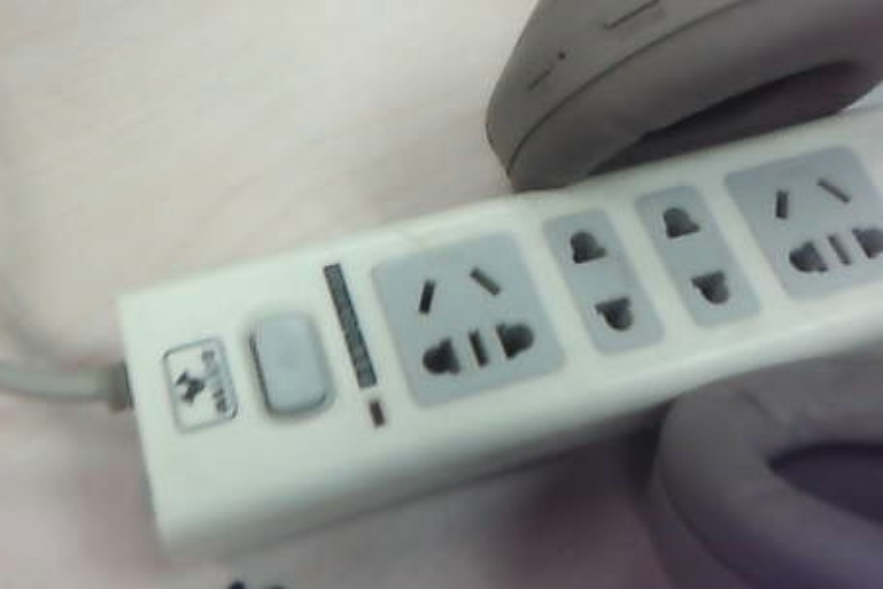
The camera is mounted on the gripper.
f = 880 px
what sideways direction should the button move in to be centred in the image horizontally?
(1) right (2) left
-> 1
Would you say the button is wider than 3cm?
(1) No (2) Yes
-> 1
